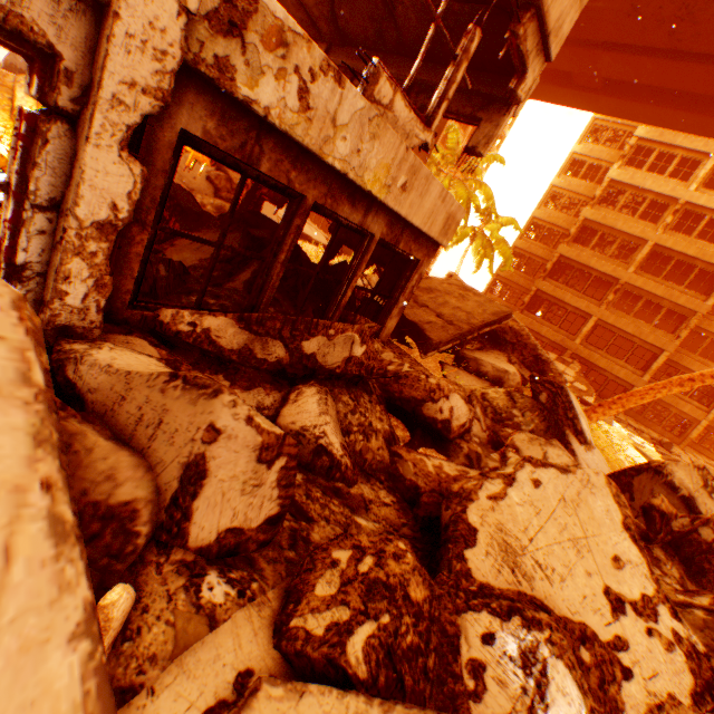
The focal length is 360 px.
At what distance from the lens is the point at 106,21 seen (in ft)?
6.68

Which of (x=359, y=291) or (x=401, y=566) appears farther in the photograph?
(x=359, y=291)

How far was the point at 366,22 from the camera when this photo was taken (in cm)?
692

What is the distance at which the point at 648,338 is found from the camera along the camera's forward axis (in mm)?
25000

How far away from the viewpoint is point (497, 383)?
9391 mm

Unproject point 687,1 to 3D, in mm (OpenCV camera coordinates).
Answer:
(12791, -13740, 13805)

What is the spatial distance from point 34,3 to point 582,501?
502 cm

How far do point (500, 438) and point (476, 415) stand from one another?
1.74 ft

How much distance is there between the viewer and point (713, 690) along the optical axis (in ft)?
7.79

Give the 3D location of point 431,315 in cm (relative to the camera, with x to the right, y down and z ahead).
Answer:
(185, -104, 888)

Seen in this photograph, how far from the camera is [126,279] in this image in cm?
297

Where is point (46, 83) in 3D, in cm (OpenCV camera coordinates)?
(-181, -160, 208)

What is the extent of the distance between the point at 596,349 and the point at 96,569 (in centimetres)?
3168

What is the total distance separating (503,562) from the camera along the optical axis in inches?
104

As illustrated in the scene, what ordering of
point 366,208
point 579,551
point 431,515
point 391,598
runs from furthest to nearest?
point 366,208 > point 431,515 > point 579,551 > point 391,598

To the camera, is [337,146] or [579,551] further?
[337,146]

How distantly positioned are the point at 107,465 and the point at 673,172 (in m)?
39.4

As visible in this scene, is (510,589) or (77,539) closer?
(77,539)

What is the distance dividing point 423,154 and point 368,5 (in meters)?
19.3

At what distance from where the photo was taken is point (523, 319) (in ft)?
96.9

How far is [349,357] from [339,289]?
1.58 metres

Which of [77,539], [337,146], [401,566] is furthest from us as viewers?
[337,146]

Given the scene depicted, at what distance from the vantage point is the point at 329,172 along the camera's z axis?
12.5ft
